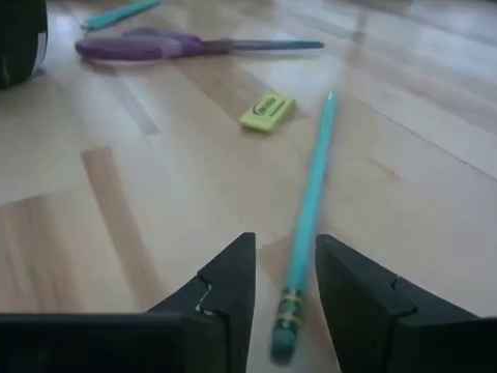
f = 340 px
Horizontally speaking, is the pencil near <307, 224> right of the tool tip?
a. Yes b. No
a. Yes
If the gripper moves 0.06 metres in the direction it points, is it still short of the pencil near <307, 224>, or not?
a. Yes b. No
b. No
